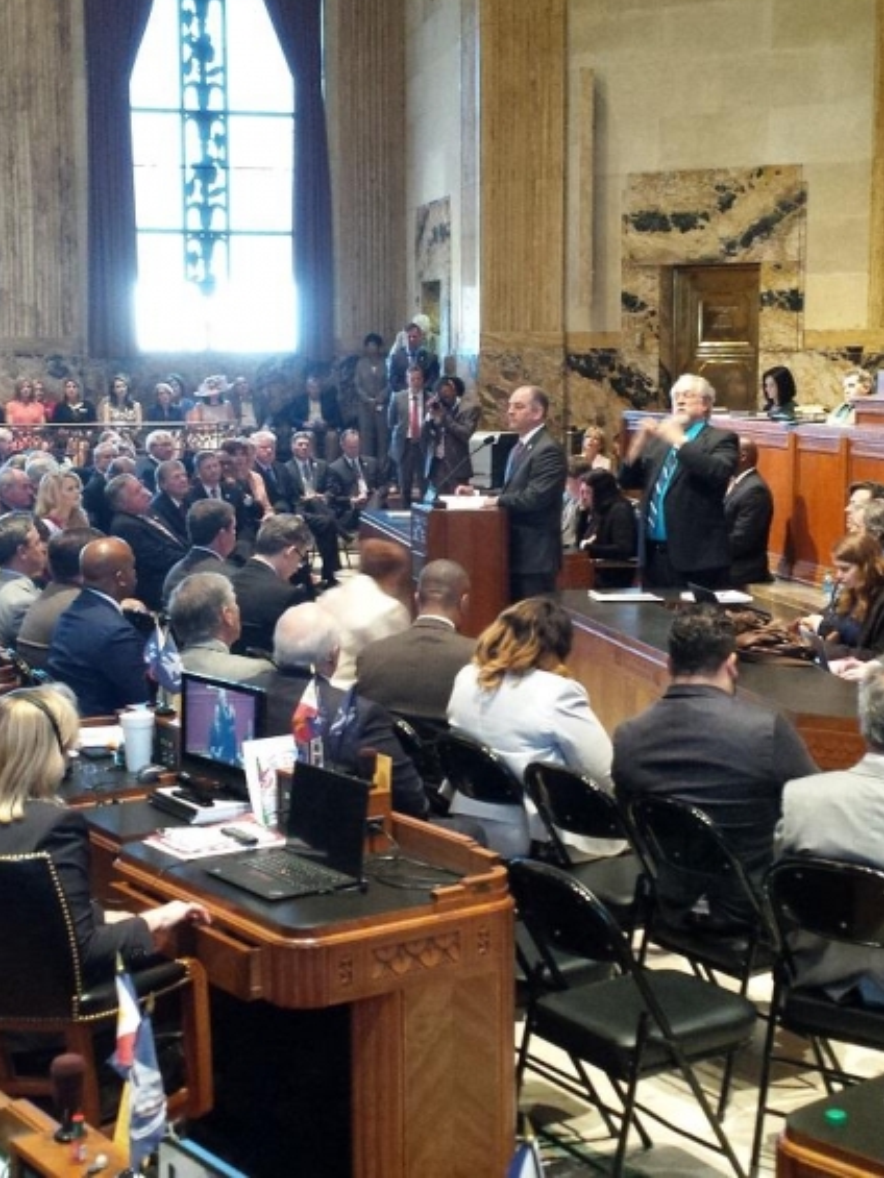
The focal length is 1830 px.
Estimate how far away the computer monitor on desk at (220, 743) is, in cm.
474.2
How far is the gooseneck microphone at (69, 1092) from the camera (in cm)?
260.9
